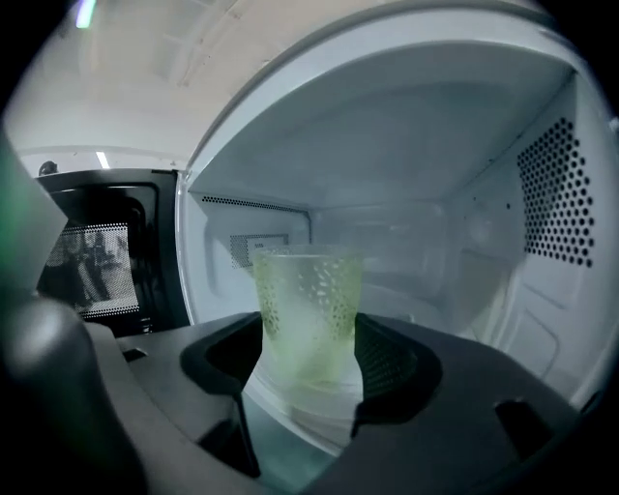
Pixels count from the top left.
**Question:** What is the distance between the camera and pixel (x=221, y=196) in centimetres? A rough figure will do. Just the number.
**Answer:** 17

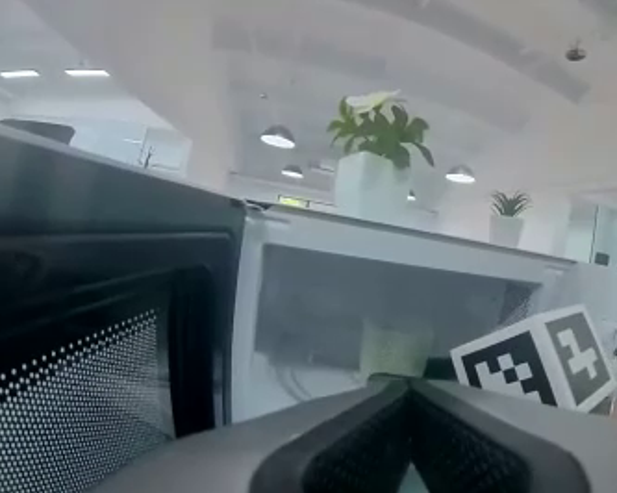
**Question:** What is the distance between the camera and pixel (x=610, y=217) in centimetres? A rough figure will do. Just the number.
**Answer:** 266

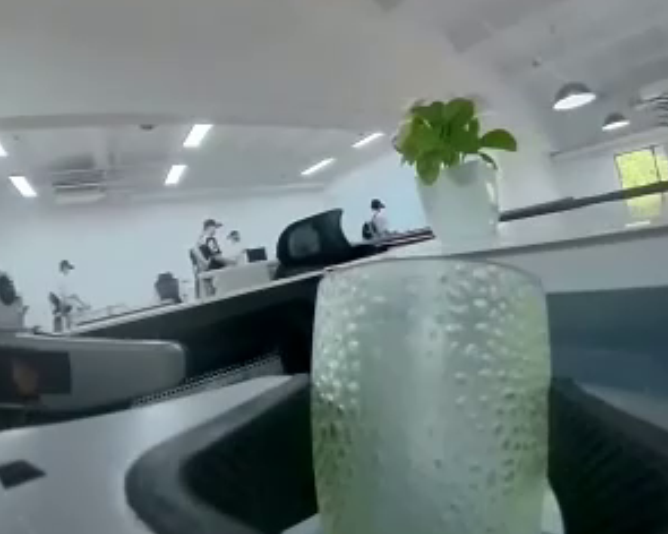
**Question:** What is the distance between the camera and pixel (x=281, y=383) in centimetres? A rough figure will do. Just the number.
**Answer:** 9

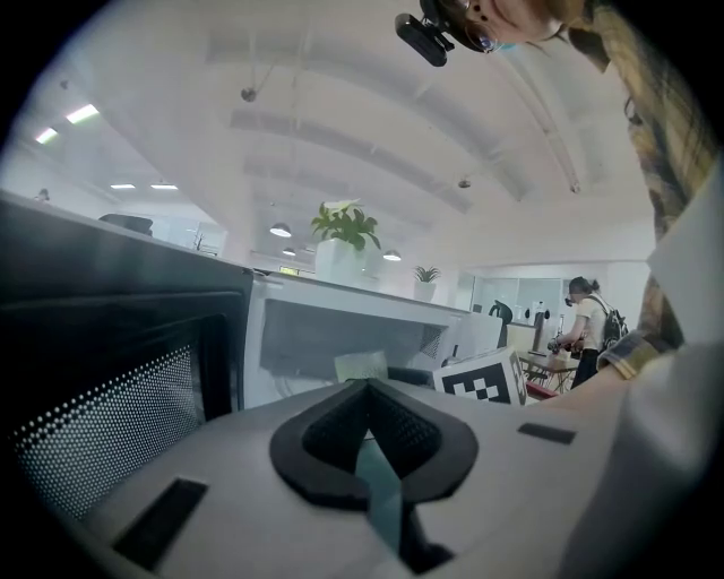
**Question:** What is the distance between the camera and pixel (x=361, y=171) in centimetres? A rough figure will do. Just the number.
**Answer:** 314

